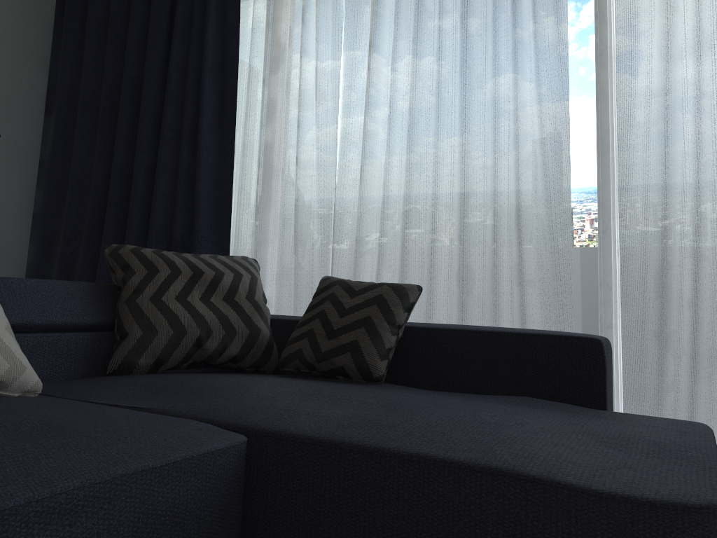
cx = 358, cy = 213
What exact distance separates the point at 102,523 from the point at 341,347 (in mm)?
1079

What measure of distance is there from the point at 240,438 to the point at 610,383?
3.78ft

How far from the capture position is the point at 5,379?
1.42 metres

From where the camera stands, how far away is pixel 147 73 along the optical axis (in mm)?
3626

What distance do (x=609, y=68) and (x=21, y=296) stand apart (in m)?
2.36

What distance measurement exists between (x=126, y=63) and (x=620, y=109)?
110 inches

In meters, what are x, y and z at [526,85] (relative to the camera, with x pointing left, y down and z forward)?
(-0.73, -0.55, 2.68)

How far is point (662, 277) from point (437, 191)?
98cm

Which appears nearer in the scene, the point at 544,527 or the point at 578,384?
the point at 544,527

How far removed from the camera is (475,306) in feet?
8.67

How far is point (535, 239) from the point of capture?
2.58 metres

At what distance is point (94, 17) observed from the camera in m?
3.96

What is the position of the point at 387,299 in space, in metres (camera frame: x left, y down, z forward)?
(-0.10, 0.28, 2.04)

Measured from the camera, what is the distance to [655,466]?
1.14 meters

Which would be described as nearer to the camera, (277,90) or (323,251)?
(323,251)

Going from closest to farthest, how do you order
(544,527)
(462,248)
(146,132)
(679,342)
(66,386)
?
(544,527)
(66,386)
(679,342)
(462,248)
(146,132)

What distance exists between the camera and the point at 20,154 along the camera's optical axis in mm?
3932

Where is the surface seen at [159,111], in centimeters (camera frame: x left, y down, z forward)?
(117, -60, 362)

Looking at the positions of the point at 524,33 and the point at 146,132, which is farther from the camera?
the point at 146,132

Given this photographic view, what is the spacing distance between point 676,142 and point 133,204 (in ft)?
9.02

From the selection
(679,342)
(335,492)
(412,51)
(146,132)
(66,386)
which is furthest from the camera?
(146,132)

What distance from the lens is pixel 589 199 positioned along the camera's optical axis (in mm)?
2586

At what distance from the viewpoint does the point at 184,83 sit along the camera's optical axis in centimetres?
355
